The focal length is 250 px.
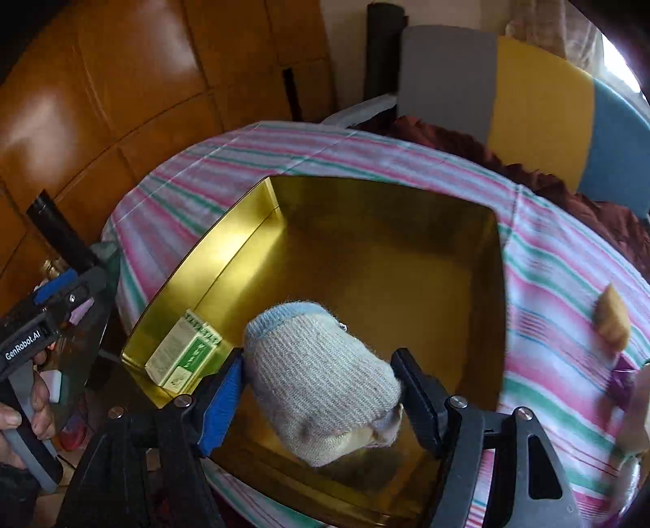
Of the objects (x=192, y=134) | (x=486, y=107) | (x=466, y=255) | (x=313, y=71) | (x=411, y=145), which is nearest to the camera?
(x=466, y=255)

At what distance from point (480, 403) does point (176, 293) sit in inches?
10.74

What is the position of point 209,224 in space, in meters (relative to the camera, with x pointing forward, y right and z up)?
(0.344, -0.165, 0.089)

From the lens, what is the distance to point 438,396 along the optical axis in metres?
0.074

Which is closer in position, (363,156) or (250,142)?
(363,156)

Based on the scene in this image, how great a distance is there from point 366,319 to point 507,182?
0.351m

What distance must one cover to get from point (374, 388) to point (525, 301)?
8.60 inches

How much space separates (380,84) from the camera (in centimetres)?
77.8

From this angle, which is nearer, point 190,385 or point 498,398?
point 498,398

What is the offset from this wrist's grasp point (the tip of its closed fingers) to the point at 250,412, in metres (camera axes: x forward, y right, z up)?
(0.048, -0.057, -0.068)

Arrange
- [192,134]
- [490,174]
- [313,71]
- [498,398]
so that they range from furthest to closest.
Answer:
[313,71]
[192,134]
[490,174]
[498,398]

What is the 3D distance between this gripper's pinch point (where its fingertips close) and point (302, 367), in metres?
0.040

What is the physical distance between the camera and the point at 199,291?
247mm

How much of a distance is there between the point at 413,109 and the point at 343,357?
1.006 m

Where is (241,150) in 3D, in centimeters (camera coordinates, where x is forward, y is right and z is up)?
(51.8, -18.7, 32.1)

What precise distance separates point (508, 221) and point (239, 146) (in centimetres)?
59.5

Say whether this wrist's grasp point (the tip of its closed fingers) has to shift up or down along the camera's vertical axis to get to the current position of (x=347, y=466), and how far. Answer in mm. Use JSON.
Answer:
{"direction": "down", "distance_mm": 94}

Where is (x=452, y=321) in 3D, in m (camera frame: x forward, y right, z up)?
(0.194, 0.116, -0.033)

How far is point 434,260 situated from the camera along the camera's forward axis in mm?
235

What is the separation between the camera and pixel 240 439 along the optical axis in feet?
0.537

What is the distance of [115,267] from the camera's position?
33.8cm

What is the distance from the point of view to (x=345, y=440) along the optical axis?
80 millimetres

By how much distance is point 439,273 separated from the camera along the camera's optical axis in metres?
0.226

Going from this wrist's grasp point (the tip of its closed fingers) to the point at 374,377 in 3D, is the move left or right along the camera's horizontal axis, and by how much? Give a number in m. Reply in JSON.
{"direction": "right", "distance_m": 0.019}

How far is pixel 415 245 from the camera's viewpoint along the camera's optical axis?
251mm

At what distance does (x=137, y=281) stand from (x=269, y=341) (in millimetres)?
320

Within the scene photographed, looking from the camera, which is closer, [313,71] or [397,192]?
[397,192]
